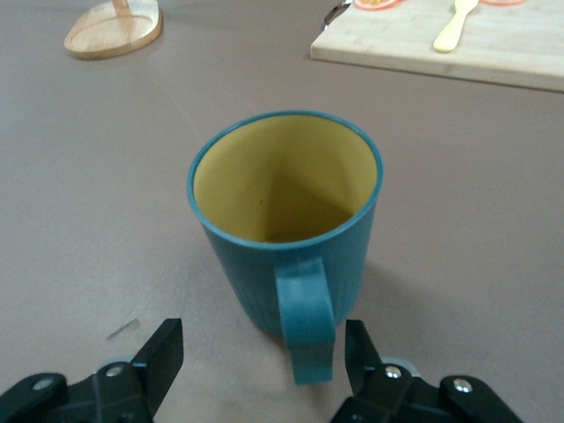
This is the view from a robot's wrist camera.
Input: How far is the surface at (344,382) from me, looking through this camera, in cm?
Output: 18 centimeters.
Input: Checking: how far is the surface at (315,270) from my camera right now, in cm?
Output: 12 centimeters.
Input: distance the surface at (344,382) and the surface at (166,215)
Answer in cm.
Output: 17 centimeters.
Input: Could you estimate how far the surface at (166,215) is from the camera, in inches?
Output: 10 inches.
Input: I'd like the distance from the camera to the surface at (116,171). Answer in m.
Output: 0.30 meters.
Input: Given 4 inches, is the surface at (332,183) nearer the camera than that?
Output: No.
